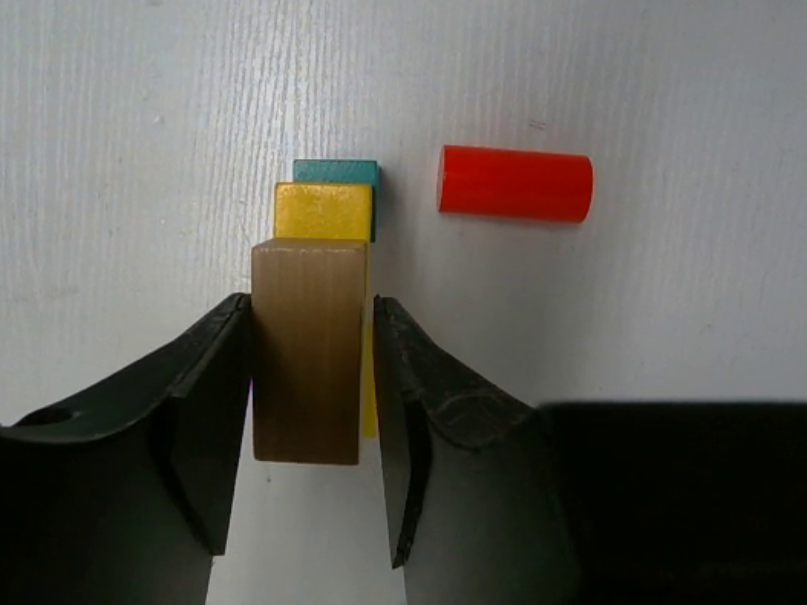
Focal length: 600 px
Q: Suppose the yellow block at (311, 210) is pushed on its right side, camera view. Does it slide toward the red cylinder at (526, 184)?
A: No.
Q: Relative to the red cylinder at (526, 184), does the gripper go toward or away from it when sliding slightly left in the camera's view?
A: Away from.
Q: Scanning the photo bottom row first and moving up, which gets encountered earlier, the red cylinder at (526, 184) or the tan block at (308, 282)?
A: The tan block.
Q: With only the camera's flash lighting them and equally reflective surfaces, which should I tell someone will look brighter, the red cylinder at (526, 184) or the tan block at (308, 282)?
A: The tan block.
